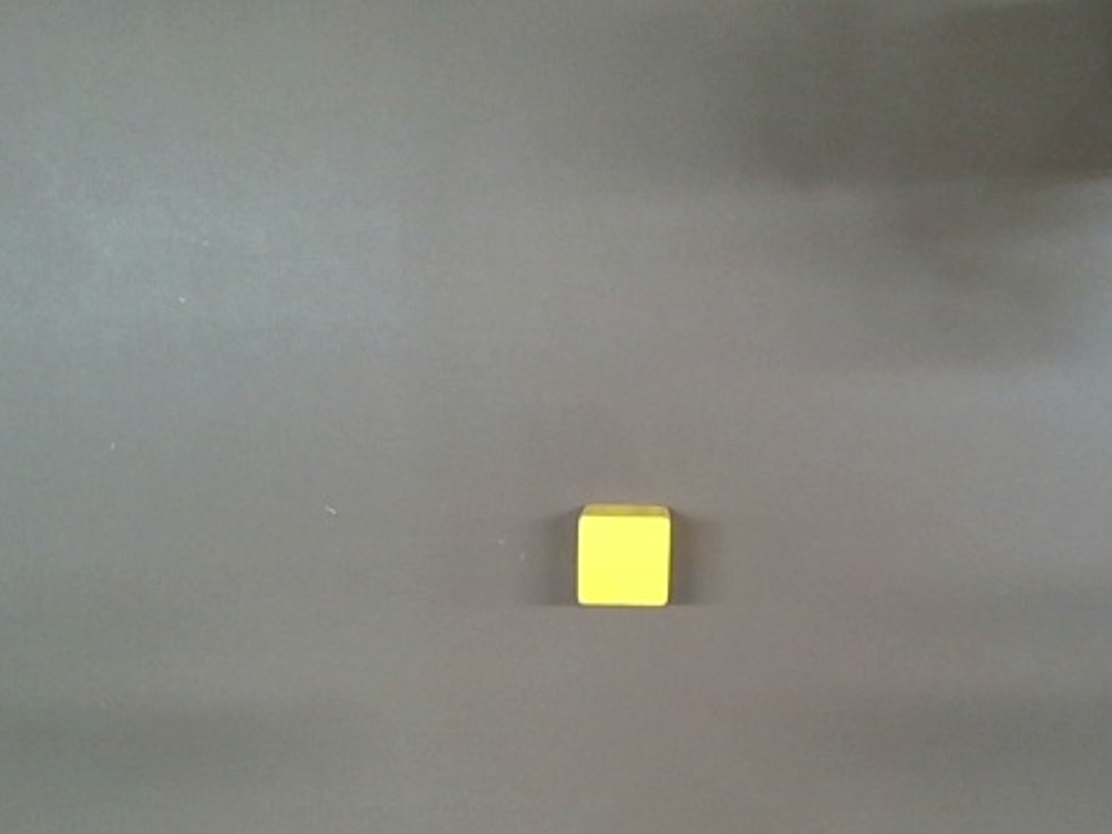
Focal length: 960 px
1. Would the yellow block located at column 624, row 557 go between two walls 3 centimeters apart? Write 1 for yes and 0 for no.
0
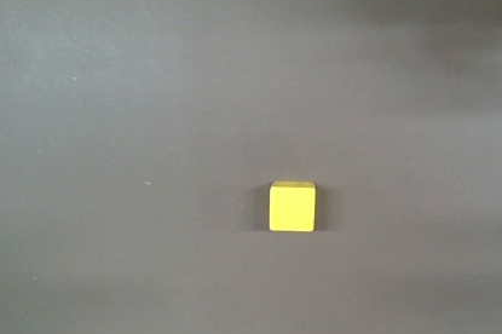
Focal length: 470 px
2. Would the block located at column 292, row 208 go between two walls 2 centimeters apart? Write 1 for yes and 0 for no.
0
